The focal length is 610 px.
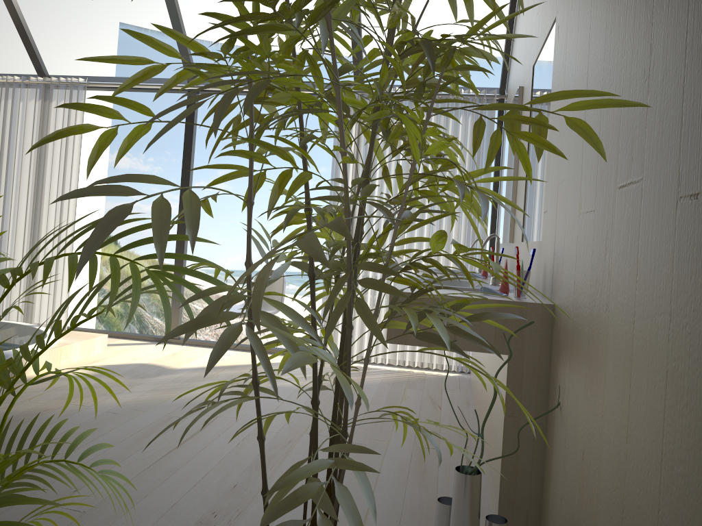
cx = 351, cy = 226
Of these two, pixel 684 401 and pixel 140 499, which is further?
pixel 140 499

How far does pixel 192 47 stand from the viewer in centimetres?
96

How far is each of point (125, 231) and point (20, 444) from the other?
0.48 meters

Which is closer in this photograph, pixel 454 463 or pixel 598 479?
pixel 598 479

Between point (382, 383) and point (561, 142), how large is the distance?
2.45m

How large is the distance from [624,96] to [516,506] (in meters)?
1.34

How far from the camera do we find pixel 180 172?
14.6 m

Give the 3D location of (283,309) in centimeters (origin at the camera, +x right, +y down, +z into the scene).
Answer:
(-9, 11, 80)

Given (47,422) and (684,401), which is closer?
(684,401)

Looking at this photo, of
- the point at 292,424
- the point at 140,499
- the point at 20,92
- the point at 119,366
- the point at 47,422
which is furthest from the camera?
the point at 20,92

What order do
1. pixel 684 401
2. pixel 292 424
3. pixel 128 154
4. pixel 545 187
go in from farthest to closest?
pixel 128 154 → pixel 292 424 → pixel 545 187 → pixel 684 401

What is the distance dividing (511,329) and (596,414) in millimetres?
628

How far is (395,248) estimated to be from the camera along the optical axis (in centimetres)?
455

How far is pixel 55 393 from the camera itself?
326 centimetres

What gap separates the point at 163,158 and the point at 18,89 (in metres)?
9.47

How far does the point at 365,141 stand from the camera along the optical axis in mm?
4633

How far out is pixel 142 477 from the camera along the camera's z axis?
7.39 ft

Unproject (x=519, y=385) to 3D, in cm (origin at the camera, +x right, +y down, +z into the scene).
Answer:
(54, 51, 195)

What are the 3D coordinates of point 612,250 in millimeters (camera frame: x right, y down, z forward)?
(562, 51, 1303)

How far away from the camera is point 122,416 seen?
9.70 feet

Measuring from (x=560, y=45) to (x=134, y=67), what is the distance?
13.6 metres

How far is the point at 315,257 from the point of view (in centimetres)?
59

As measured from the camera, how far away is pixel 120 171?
14.0m
